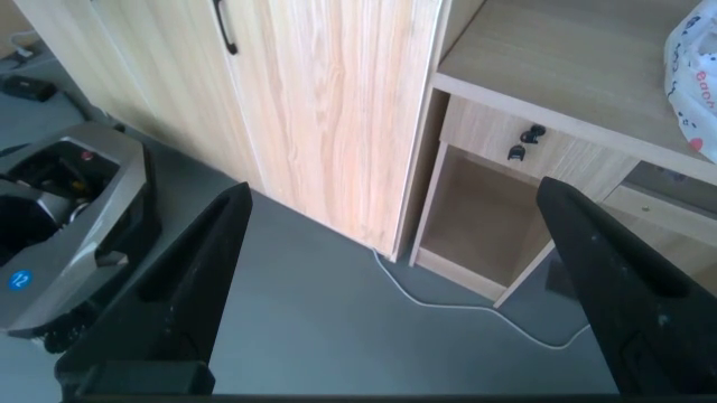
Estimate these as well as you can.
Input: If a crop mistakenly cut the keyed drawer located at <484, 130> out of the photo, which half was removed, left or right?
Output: right
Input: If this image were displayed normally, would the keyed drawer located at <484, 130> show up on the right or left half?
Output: right
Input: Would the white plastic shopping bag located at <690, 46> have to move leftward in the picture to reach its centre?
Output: yes
